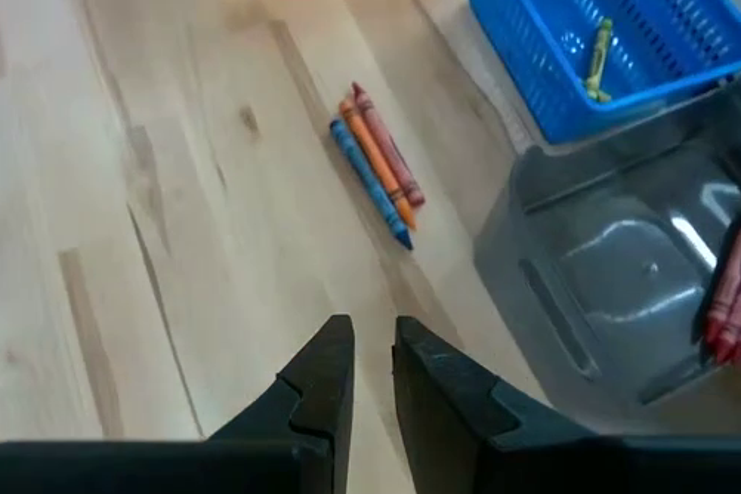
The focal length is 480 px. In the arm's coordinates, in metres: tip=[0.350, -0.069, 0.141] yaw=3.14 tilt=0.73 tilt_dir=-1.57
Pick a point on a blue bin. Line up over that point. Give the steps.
Blue bin: pixel (685, 40)
Where the gripper would land: (358, 399)
Error right in the picture: about 0.200 m
Error up in the picture: about 0.206 m
Picture right, in the arm's axes = (cos(yaw), sin(yaw)) = (cos(3.14), sin(3.14)) = (-1.000, 0.002)
Picture up, in the arm's axes = (-sin(yaw), cos(yaw)) = (-0.002, -1.000)
Move = error right * picture right + error up * picture up = 0.200 * (-1.000, 0.002) + 0.206 * (-0.002, -1.000) = (-0.200, -0.206) m
Target = tip + move = (0.350, -0.069) + (-0.200, -0.206) = (0.150, -0.275) m
Distance to move = sqrt((-0.200)^2 + (-0.206)^2) = 0.287 m
Lined up before the move (within 0.02 m)? 0.287 >= 0.02, so no
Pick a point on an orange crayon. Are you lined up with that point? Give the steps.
Orange crayon: pixel (346, 108)
Where the gripper would land: (358, 399)
Error right in the picture: about -0.004 m
Error up in the picture: about 0.170 m
Picture right, in the arm's axes = (cos(yaw), sin(yaw)) = (cos(3.14), sin(3.14)) = (-1.000, 0.002)
Picture up, in the arm's axes = (-sin(yaw), cos(yaw)) = (-0.002, -1.000)
Move = error right * picture right + error up * picture up = -0.004 * (-1.000, 0.002) + 0.170 * (-0.002, -1.000) = (0.004, -0.170) m
Target = tip + move = (0.350, -0.069) + (0.004, -0.170) = (0.354, -0.239) m
Distance to move = sqrt(0.004^2 + (-0.170)^2) = 0.170 m
Lined up (within 0.02 m)? 0.170 >= 0.02, so no
